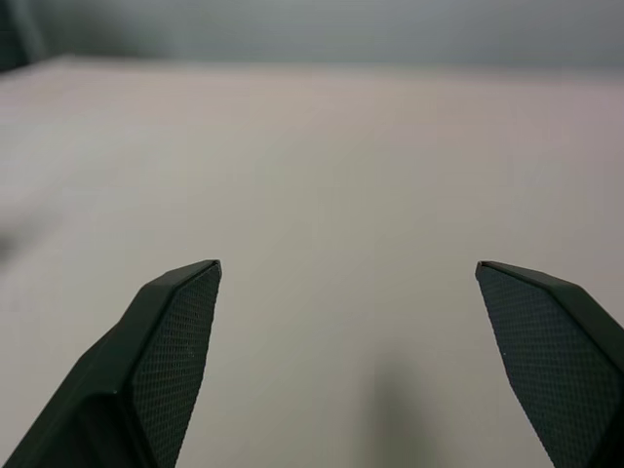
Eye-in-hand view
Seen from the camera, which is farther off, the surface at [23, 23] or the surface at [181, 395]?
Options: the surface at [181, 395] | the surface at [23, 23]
the surface at [23, 23]
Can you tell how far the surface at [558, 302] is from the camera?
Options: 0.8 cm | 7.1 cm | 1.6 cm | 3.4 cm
7.1 cm
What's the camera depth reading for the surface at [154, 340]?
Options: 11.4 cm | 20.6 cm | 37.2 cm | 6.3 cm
6.3 cm
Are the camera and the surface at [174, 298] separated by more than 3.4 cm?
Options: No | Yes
Yes
